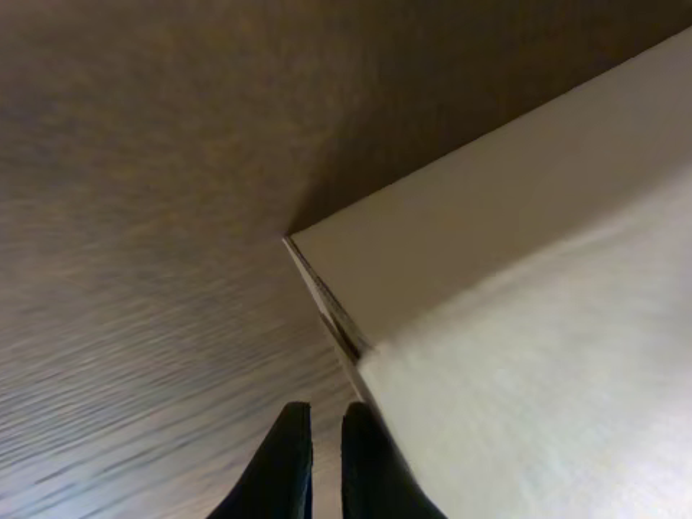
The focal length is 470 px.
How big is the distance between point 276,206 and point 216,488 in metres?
0.110

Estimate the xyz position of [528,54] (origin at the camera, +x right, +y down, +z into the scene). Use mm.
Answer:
(67, -75, 172)

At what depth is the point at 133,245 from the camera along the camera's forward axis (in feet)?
0.504

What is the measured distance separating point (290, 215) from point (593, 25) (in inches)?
5.26

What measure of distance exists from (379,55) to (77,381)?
0.501ft

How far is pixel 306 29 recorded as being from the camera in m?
0.153

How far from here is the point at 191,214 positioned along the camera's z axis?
0.156 m

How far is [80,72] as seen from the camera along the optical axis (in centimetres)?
14.0

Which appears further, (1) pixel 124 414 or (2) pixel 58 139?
(1) pixel 124 414

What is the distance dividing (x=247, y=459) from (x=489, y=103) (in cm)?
16.2

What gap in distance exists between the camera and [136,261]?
0.155 m

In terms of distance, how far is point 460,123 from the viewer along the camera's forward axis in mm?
171

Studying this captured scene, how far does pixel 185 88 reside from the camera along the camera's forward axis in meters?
0.148

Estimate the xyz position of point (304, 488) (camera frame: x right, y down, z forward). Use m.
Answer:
(-0.007, 0.039, 0.080)

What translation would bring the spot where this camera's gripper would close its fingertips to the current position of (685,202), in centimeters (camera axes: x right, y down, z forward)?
(6.1, -4.4, -1.5)

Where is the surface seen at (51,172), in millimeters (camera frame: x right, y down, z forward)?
(-92, -27, 144)

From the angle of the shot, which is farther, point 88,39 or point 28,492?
point 28,492

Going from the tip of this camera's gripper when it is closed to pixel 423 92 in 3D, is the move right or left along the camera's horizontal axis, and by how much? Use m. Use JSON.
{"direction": "right", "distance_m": 0.030}

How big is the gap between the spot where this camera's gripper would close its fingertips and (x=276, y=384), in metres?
0.084

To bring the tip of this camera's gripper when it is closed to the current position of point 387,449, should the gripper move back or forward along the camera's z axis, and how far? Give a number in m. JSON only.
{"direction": "back", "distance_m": 0.023}

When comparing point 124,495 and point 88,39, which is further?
point 124,495

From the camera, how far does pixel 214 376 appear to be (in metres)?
0.169

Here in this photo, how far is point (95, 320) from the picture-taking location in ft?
0.511

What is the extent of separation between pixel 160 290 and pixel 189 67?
0.074m

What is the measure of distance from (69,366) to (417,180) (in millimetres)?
134
